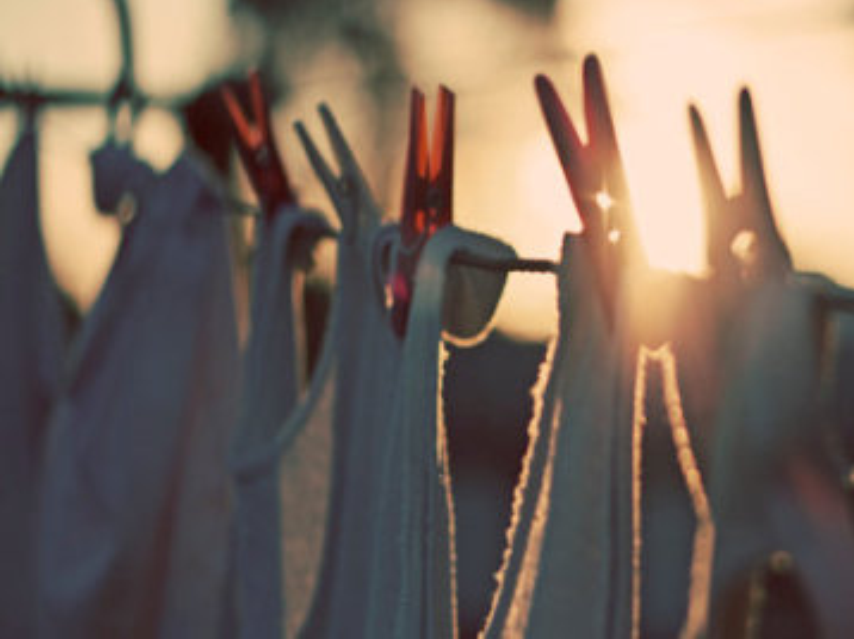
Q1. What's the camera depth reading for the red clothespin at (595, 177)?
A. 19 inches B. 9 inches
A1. A. 19 inches

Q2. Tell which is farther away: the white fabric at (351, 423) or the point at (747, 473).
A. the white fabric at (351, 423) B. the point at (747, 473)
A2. A. the white fabric at (351, 423)

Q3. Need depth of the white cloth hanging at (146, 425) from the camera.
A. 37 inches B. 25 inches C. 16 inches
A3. B. 25 inches

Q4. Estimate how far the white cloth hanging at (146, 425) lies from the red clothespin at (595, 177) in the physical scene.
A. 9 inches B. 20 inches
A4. A. 9 inches

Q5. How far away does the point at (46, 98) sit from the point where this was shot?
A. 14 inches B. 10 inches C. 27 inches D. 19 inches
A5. C. 27 inches

